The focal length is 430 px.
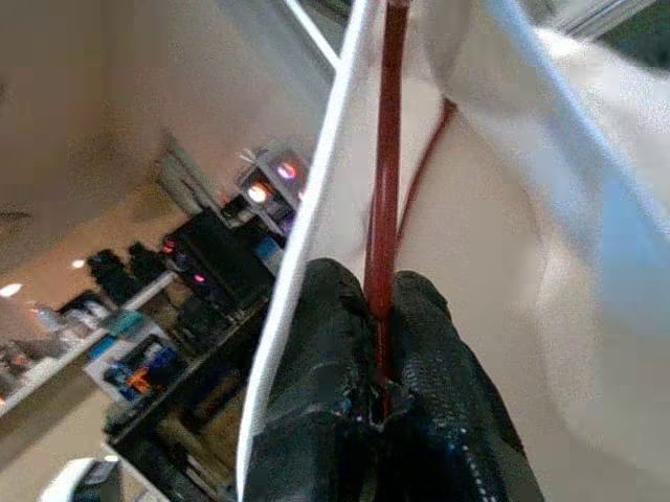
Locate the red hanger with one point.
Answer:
(386, 157)

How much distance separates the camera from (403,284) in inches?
3.26

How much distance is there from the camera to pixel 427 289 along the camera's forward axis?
0.271ft
